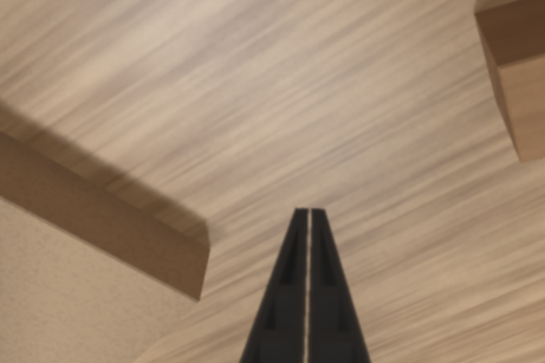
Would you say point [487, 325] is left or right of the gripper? Right
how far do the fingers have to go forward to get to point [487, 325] Roughly 10.4 cm
